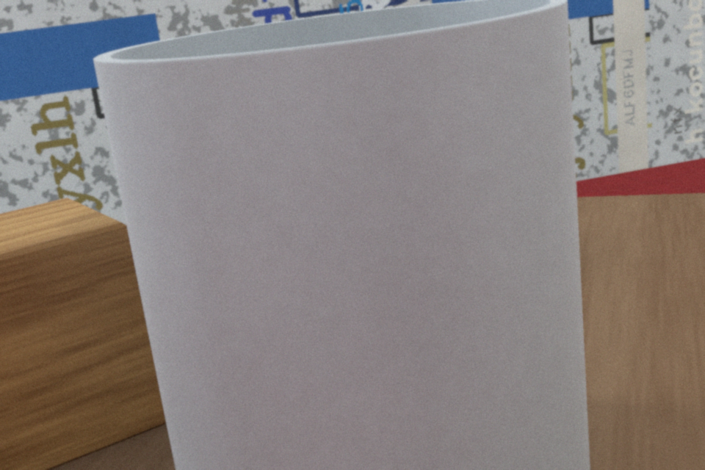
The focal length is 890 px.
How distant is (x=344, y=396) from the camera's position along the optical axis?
148mm

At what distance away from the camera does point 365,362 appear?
146 millimetres

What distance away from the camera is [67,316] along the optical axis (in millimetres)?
221

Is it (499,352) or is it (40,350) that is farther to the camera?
(40,350)

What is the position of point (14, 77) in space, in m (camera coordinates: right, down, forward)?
(-0.230, -0.107, 0.605)

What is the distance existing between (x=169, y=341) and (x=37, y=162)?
500mm

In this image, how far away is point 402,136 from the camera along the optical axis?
0.448 feet

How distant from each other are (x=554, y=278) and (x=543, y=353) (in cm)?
1.4

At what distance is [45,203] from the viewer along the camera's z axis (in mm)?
258

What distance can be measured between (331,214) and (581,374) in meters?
0.070

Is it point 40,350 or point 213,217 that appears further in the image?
point 40,350

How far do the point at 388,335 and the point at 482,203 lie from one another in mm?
27

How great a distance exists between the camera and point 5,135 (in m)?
0.613

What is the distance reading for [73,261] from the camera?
220mm

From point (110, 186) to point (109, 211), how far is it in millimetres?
19

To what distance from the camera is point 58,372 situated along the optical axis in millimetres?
222

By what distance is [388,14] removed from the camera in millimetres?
214

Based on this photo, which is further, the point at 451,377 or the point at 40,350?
the point at 40,350

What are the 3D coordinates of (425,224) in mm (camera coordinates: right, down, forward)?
(12, -2, 141)

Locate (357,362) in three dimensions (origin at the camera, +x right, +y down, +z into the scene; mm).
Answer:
(1, 21, 146)

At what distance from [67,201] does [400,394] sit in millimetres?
146
